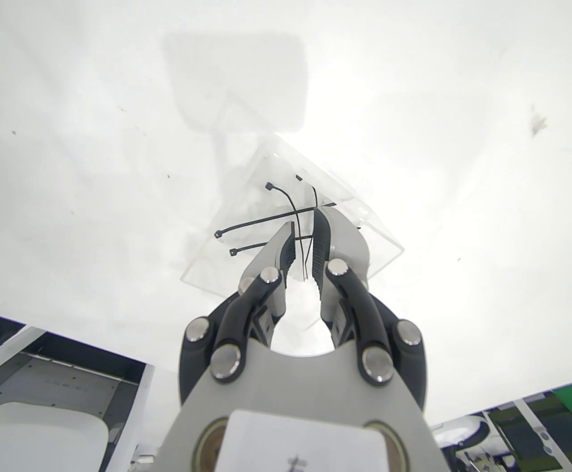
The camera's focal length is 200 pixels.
> Ranking pixel <334, 202> and pixel <152, 344> by distance from the camera, which comes out farther?
pixel <152, 344>
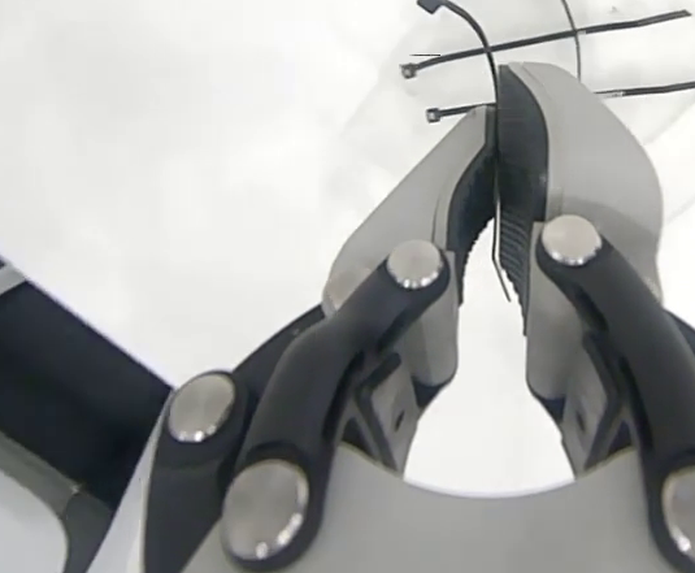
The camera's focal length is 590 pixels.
> Ranking pixel <94, 269> and pixel <302, 432> by distance from the camera, which comes out farther?
pixel <94, 269>
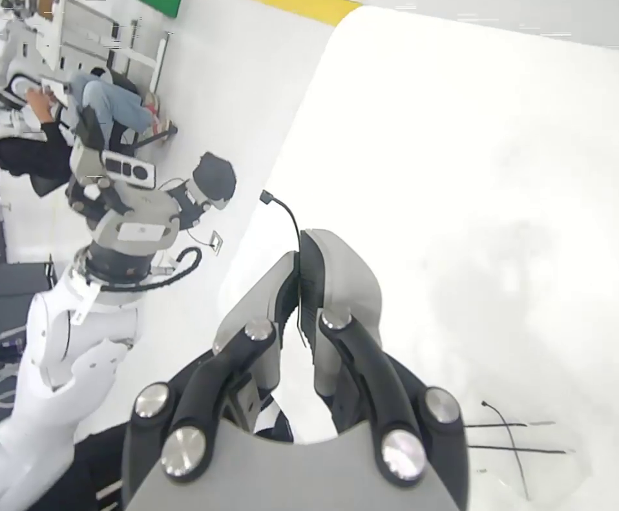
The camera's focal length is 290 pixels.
> Ranking pixel <575, 387> and pixel <413, 343> by distance from the camera, which comes out farther?
pixel <413, 343>
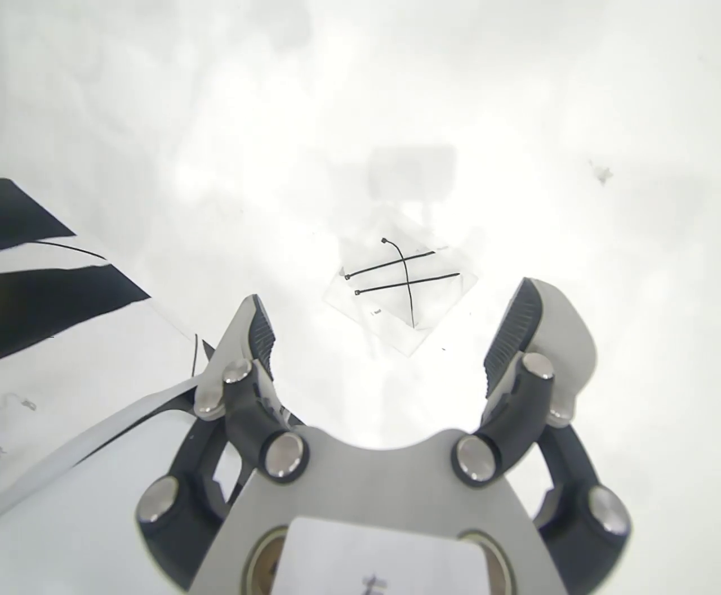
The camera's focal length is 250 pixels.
> Ranking pixel <277, 355> and pixel <161, 403> by distance from the camera, which comes out farther?
pixel <161, 403>
